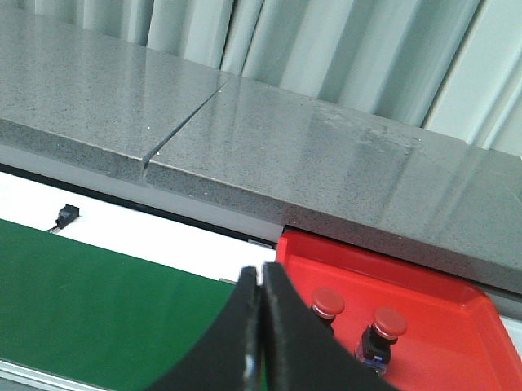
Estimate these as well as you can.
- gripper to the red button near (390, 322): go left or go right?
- right
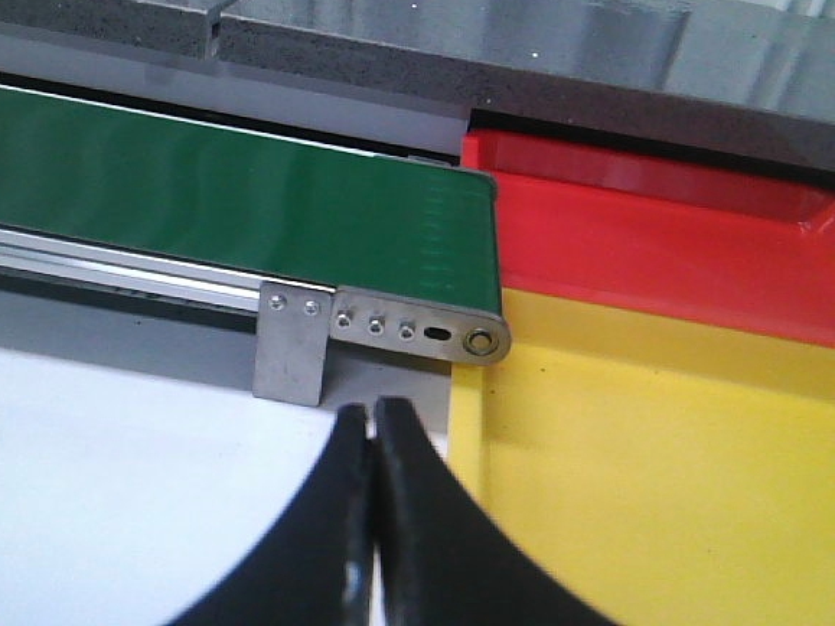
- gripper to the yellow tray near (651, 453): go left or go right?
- right
